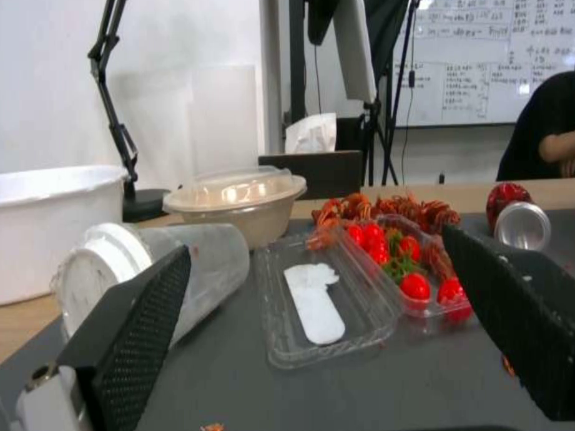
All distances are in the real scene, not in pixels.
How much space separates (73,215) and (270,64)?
61.3cm

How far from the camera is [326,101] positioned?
7.917 feet

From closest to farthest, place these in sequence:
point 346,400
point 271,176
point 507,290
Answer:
point 507,290, point 346,400, point 271,176

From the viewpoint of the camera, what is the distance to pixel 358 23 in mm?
1157

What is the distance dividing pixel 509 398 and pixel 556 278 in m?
0.15

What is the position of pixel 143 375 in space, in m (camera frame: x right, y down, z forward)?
(-0.040, 0.033, 0.083)

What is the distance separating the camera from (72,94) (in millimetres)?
745

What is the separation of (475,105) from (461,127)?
0.16m

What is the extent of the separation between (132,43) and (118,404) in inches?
31.90

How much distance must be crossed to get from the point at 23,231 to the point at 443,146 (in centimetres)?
294.8

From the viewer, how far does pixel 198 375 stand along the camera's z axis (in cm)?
22.4

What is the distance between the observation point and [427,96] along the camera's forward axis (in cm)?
242.0

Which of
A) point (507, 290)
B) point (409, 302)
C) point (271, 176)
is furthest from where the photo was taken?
point (271, 176)

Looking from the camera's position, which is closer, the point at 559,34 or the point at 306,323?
the point at 306,323

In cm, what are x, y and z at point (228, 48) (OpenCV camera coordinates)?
(-14.1, -29.8, 72.3)

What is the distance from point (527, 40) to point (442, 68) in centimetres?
65.1

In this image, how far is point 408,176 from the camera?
2751 millimetres

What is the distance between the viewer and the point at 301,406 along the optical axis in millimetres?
194

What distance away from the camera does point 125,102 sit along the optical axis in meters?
0.75

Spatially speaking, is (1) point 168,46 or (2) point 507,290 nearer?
(2) point 507,290

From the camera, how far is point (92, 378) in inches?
2.62

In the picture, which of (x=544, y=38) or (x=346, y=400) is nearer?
(x=346, y=400)

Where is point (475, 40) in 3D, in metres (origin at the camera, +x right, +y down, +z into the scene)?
(1.449, -1.011, 2.317)
